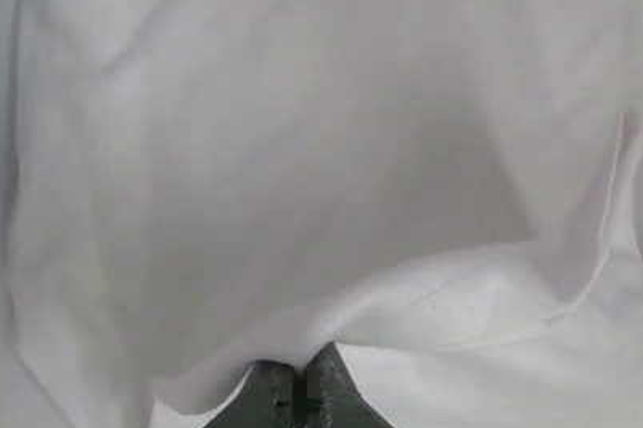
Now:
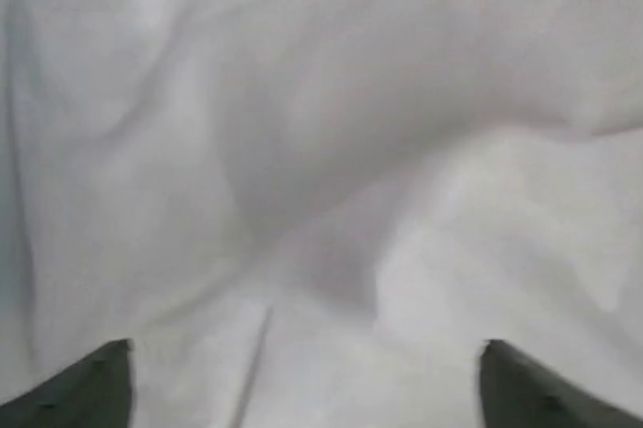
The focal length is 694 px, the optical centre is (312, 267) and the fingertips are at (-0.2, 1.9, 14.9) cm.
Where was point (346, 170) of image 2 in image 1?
[304, 126]
